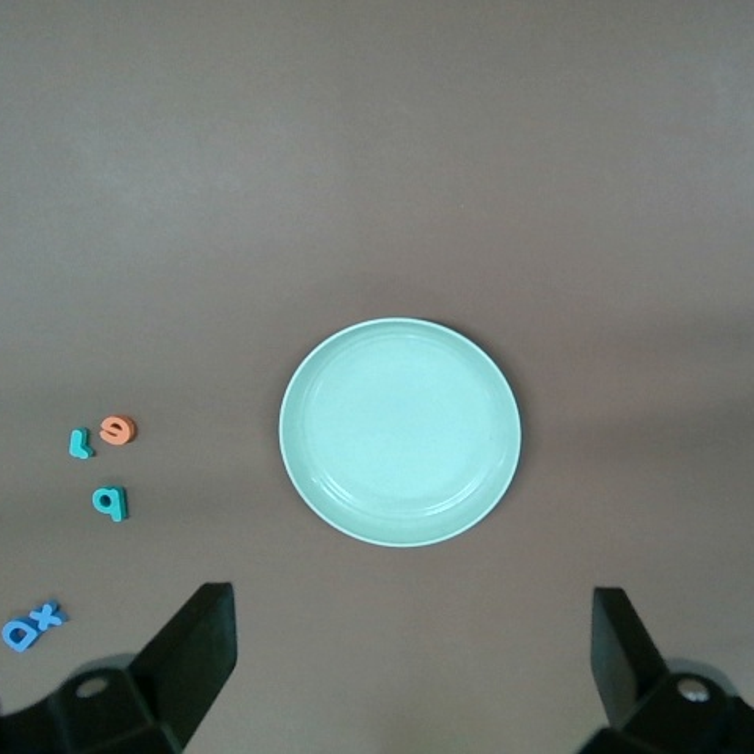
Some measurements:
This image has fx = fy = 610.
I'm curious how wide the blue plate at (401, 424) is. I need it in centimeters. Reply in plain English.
From the image, the width of the blue plate at (401, 424) is estimated at 20 centimeters.
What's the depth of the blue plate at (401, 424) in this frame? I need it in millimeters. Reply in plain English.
From where the picture was taken, the blue plate at (401, 424) is about 520 millimeters away.
